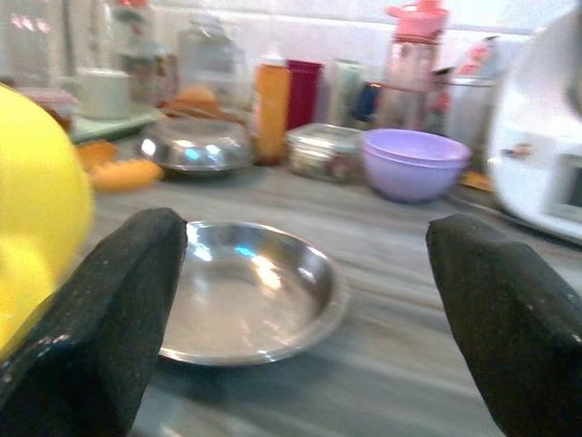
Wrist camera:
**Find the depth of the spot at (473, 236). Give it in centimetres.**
8.0 centimetres or so.

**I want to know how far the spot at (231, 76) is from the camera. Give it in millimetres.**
Its depth is about 857 millimetres.

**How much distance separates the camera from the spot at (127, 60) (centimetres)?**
80.4 centimetres.

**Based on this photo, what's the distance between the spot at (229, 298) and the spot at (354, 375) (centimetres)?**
Best guess: 9.9 centimetres.

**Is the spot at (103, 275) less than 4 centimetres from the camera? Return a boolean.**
false

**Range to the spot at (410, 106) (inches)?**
Roughly 22.6 inches.

